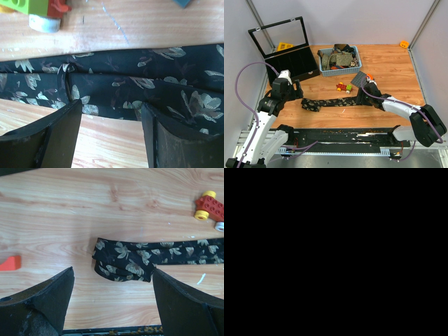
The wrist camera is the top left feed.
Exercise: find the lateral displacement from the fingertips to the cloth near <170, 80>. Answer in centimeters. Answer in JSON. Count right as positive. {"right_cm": 5.1}
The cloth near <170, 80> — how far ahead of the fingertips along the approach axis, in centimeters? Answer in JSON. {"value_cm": 0.8}
